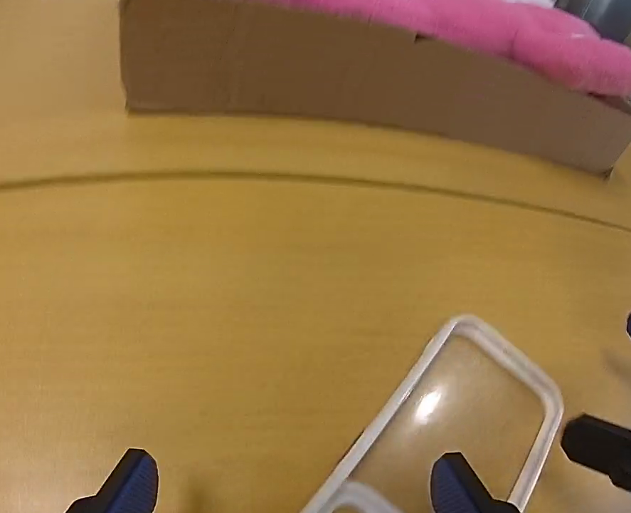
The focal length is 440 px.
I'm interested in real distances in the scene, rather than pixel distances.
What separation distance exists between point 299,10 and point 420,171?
12.4 centimetres

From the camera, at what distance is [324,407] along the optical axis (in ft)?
0.52

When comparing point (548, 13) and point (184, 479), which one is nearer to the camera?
point (184, 479)

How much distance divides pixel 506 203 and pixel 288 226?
159 mm

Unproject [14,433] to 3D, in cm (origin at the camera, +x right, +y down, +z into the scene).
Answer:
(-11.2, 6.1, 12.3)

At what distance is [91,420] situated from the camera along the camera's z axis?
0.443 ft

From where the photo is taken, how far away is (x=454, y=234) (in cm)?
24.0

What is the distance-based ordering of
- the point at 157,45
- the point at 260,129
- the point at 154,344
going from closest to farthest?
the point at 154,344 < the point at 157,45 < the point at 260,129

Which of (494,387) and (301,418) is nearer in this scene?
(301,418)

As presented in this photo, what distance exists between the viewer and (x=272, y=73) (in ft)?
0.80

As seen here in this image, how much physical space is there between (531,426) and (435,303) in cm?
7.5

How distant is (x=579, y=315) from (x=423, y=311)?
0.366ft

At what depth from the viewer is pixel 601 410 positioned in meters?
0.19

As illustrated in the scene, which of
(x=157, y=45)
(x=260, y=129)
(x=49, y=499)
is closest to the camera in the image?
(x=49, y=499)

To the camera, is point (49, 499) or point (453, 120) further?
point (453, 120)

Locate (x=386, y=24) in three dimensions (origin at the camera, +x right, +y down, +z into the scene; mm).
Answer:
(42, -135, 225)

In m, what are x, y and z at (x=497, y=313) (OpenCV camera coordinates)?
(0.094, 0.027, 0.210)

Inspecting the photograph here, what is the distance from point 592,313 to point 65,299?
0.941 feet

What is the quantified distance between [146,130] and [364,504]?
231 mm

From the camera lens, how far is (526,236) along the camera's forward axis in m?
0.26

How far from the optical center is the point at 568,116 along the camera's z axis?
29.5 centimetres

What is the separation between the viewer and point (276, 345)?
0.563ft

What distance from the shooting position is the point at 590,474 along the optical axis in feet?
0.53
